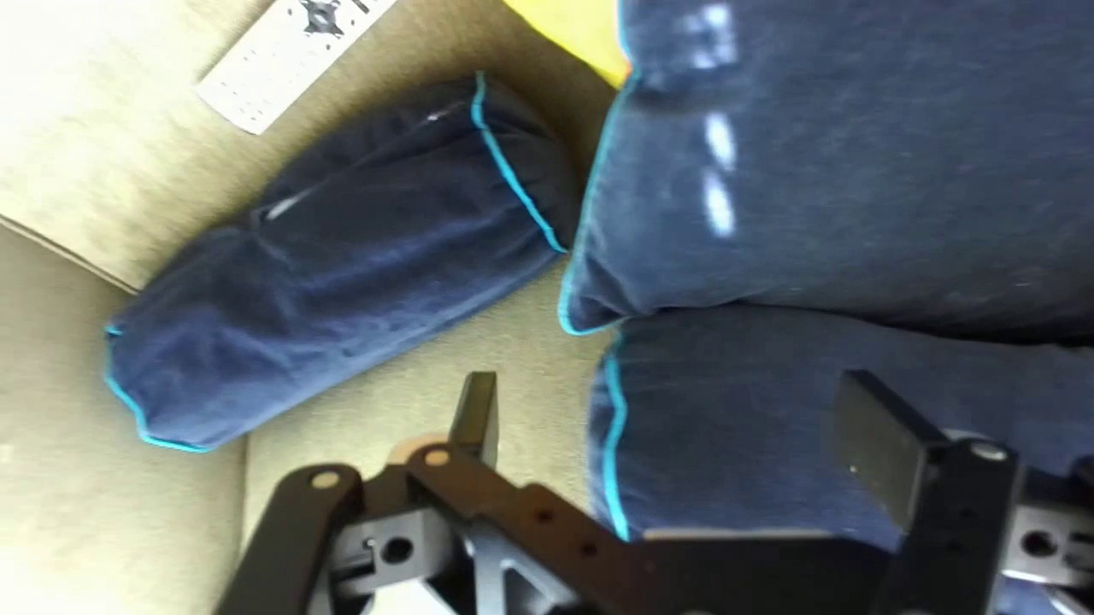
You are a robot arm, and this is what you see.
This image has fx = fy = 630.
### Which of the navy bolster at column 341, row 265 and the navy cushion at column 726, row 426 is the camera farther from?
The navy bolster

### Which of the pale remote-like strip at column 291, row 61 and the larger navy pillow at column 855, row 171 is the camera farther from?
The pale remote-like strip

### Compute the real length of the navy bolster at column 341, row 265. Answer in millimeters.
Approximately 431 mm

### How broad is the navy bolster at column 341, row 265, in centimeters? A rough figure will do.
Approximately 18 cm

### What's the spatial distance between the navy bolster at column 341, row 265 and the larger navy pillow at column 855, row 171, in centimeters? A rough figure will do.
Approximately 37 cm

